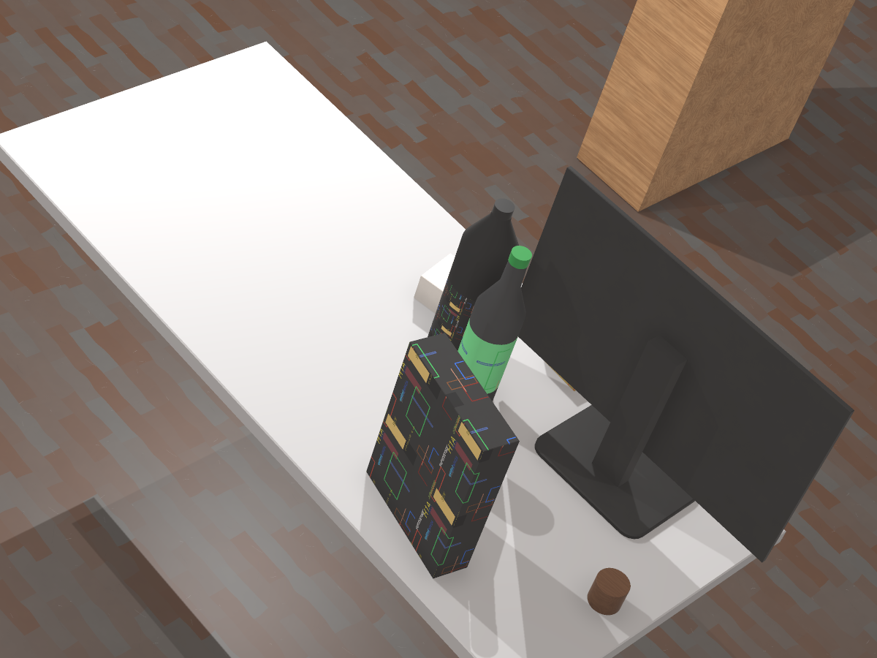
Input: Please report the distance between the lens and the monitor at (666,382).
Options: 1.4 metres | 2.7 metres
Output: 2.7 metres
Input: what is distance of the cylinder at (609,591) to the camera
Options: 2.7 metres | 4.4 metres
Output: 2.7 metres
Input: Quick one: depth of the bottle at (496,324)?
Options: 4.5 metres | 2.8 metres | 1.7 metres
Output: 2.8 metres
